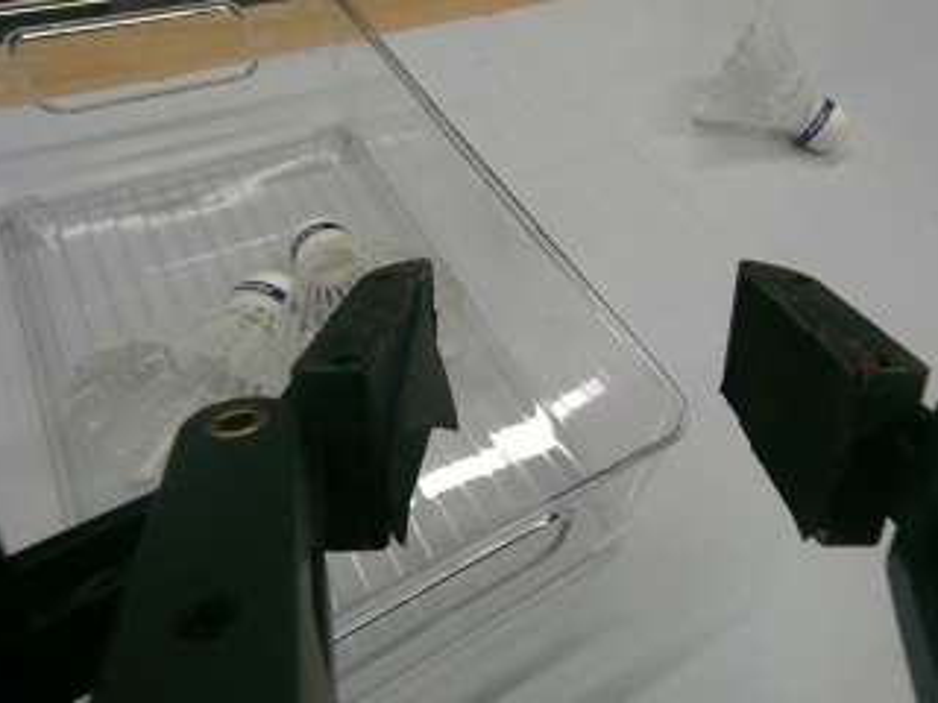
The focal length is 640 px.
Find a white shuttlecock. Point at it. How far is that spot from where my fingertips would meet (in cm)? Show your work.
Where the fingertips would meet: at (580, 324), depth ≈ 10.8 cm
White shuttlecock: at (760, 98), depth ≈ 33.7 cm
Ahead = object depth - fingertip depth = 33.7 - 10.8 = 22.9 cm
Right of the fingertips ≈ 10.6 cm
Down from the fingertips ≈ -13.0 cm
Distance = √(ahead² + right² + down²) = √(22.9² + 10.6² + (-13.0)²) = 28.4 cm
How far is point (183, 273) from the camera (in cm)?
26.0
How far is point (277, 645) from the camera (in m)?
0.049
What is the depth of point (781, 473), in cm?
9.7
